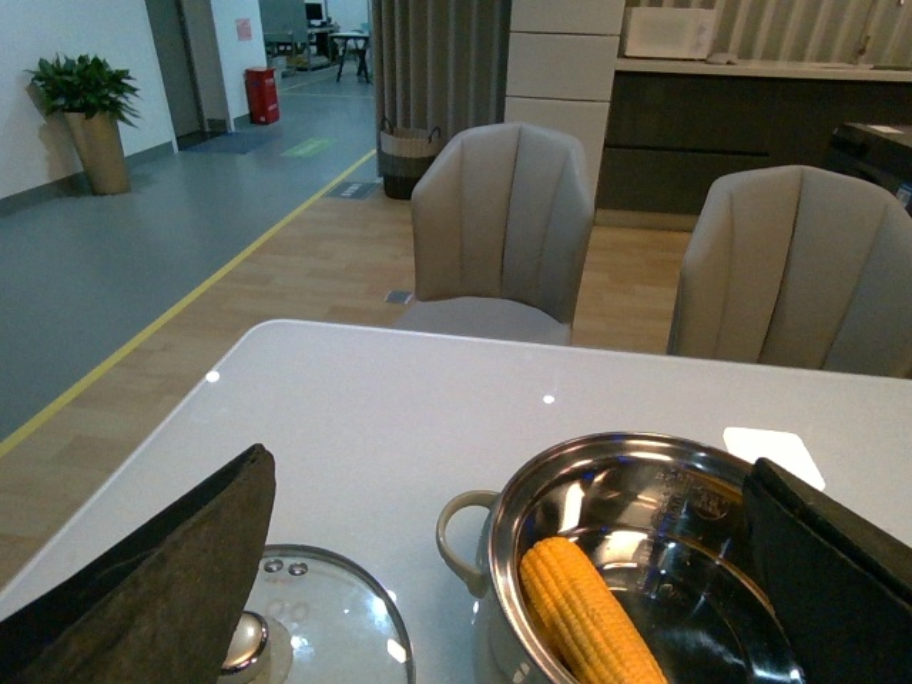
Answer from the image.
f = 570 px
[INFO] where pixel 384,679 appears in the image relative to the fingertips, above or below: Below.
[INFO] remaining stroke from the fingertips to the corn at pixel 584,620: 13.9 cm.
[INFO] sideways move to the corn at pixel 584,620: Right 7.0 cm.
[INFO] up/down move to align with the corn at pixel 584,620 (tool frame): Down 24.6 cm.
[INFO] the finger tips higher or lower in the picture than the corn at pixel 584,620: Higher.
